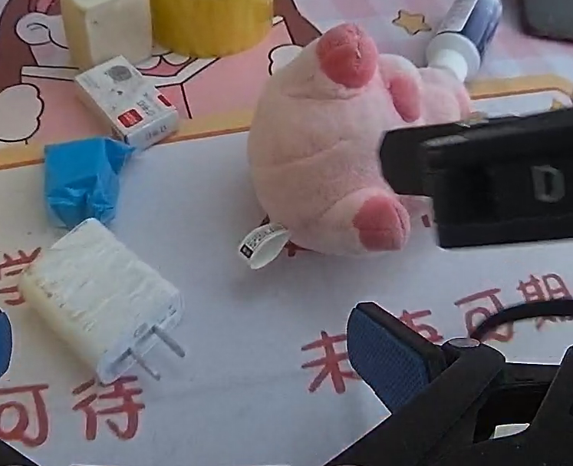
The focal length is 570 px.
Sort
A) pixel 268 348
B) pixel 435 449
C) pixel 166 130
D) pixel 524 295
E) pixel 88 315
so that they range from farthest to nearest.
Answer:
pixel 166 130 > pixel 524 295 > pixel 268 348 > pixel 88 315 > pixel 435 449

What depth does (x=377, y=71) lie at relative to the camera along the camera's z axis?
212 mm

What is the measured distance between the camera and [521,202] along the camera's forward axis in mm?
91

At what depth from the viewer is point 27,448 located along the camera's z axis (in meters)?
0.19

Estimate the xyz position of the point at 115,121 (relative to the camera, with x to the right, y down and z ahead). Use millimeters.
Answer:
(-83, -54, 268)

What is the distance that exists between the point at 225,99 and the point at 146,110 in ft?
0.16

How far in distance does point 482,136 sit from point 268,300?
0.529ft

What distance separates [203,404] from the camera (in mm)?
213

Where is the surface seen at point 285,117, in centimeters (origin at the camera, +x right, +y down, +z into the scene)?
(0.0, -4.3, 21.1)

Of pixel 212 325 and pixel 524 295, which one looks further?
pixel 524 295

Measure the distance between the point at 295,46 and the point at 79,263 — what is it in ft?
0.64

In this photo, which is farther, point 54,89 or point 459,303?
point 54,89

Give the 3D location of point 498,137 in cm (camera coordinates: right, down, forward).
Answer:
(3.5, -1.5, 8.8)

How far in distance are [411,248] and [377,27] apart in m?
0.17

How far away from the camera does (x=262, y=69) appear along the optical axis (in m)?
0.32

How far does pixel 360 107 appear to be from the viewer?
0.672ft

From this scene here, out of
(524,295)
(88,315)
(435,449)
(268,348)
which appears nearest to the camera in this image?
(435,449)

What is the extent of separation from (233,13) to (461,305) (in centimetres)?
19.6

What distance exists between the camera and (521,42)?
0.36m

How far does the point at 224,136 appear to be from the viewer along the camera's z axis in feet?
0.95

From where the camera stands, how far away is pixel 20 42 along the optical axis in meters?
0.32

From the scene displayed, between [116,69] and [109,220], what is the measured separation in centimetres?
9.1
